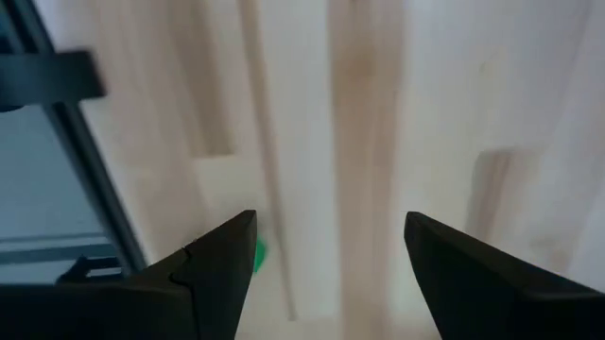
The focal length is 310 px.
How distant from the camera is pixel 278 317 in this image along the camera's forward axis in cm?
25.7

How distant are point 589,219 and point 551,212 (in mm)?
30

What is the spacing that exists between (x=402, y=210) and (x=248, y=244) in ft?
0.473

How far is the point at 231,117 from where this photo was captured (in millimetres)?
178

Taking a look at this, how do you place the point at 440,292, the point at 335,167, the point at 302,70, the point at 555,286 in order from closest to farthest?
the point at 555,286, the point at 440,292, the point at 302,70, the point at 335,167

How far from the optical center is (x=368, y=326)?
0.867 ft

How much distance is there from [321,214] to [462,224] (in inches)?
3.95

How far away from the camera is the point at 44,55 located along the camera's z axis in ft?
0.509

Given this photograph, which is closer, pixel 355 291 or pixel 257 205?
pixel 257 205

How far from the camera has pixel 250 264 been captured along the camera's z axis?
3.77 inches

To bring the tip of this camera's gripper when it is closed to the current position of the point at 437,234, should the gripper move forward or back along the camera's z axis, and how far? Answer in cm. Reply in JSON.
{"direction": "back", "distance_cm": 2.4}

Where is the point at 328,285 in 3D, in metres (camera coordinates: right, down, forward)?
(0.020, 0.089, 0.241)

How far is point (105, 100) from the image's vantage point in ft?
0.564

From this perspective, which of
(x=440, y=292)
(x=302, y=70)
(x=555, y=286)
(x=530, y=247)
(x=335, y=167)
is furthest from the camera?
(x=530, y=247)

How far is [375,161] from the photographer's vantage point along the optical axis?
192mm

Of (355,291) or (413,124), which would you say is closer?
(413,124)

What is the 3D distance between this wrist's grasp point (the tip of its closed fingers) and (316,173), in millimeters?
88

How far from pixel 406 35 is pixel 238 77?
9.1cm

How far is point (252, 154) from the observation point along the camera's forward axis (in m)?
0.189

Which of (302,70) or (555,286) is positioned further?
(302,70)

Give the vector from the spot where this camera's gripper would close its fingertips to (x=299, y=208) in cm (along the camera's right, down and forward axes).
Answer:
(-1.3, 0.6, 9.8)

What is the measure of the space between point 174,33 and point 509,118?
7.62 inches

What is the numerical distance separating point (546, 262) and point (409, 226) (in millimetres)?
207

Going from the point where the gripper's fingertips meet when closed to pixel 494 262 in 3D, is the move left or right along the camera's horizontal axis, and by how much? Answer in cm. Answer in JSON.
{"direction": "right", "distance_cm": 3.2}

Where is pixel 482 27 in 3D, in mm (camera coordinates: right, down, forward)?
(93, -75, 158)

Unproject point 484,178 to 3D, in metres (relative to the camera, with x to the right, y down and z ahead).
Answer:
(0.118, 0.005, 0.199)

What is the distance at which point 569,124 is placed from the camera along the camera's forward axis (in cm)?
18.3
